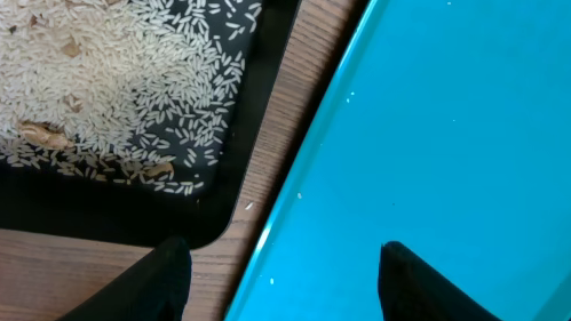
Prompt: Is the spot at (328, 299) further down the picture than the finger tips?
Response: yes

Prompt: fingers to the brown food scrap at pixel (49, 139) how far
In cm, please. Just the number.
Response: 16.7

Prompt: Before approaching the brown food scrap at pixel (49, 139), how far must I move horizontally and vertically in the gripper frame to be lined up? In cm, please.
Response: left by 12.8; down by 2.3

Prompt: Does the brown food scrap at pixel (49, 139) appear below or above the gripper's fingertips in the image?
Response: above

